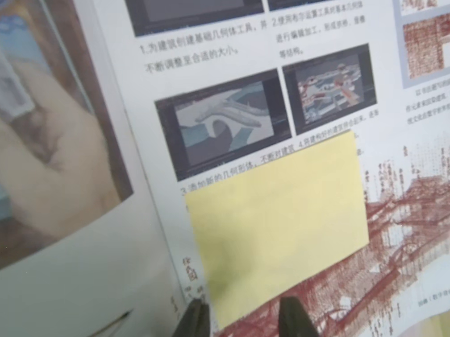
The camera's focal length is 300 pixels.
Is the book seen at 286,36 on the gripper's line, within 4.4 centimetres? no
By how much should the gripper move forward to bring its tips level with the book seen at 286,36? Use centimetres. 5.4 centimetres
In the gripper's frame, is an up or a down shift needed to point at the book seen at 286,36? up
